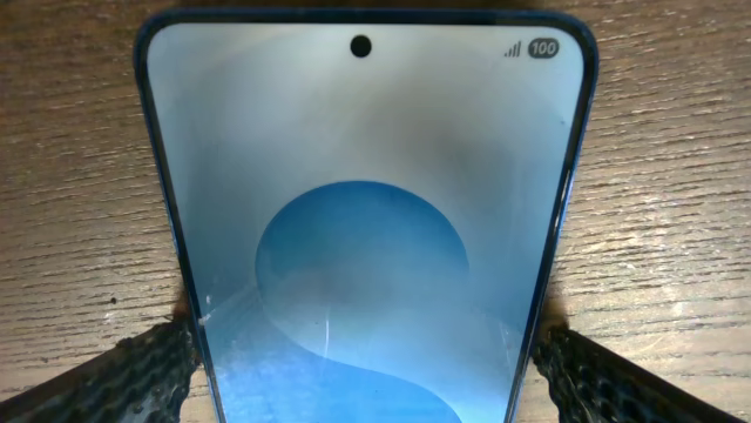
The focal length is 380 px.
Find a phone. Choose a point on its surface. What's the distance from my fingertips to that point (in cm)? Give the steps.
Where the fingertips would meet: pixel (372, 347), depth ≈ 9.5 cm
Phone: pixel (366, 133), depth ≈ 7.1 cm
Ahead = object depth - fingertip depth = 7.1 - 9.5 = -2.4 cm
Right of the fingertips ≈ -0.1 cm
Down from the fingertips ≈ -4.8 cm
Total distance = sqrt(ahead^2 + right^2 + down^2) = sqrt((-2.4)^2 + (-0.1)^2 + (-4.8)^2) = 5.4 cm
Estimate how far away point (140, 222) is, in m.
0.085
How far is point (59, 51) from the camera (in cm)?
7.1
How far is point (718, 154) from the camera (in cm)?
7.6
